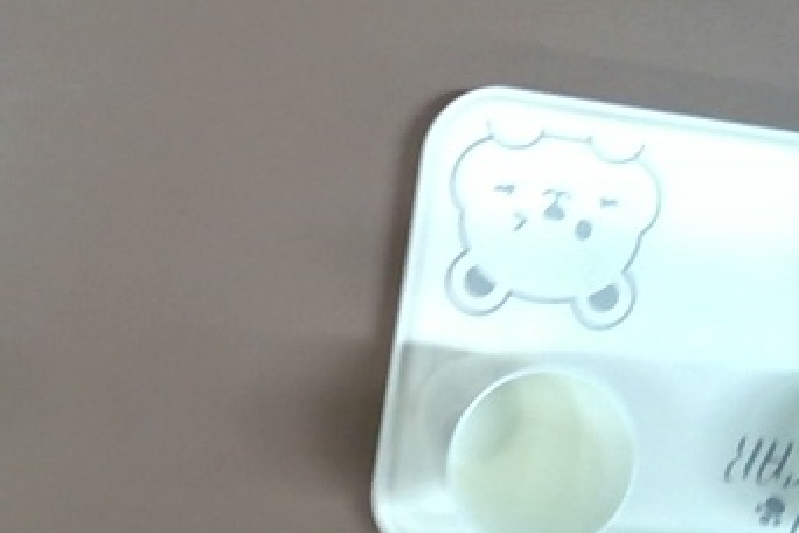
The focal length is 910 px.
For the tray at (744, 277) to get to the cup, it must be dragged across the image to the left.
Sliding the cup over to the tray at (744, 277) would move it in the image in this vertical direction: up.
